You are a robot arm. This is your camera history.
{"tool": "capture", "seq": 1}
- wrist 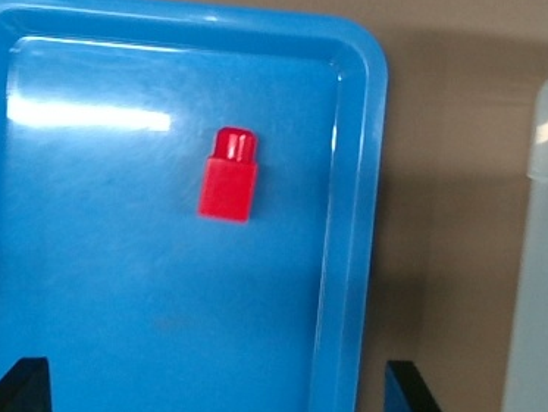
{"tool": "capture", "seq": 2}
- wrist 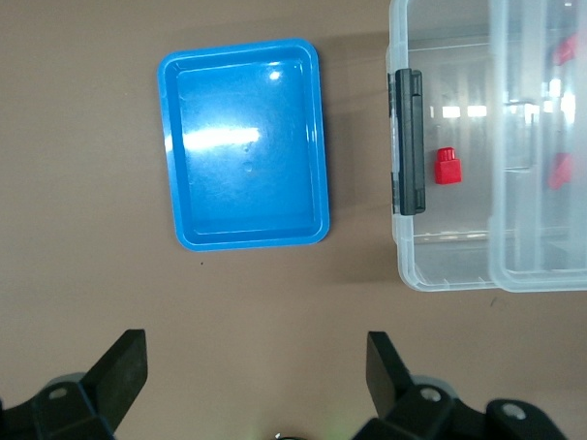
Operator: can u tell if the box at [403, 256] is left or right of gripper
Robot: Right.
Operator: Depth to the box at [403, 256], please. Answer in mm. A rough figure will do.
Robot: 485 millimetres.
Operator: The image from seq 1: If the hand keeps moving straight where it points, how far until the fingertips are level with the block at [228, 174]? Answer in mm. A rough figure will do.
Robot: 189 millimetres.
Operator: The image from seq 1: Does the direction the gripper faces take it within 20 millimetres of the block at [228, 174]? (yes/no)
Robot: No.
